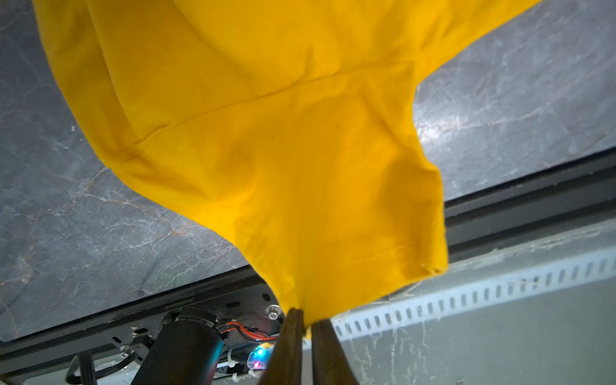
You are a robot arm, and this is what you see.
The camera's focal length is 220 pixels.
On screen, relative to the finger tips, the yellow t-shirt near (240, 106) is higher.
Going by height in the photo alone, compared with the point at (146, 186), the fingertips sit lower.
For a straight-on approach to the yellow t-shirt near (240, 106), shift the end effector 1.7 in left and 2.8 in up.
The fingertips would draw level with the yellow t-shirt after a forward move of 3.4 in.
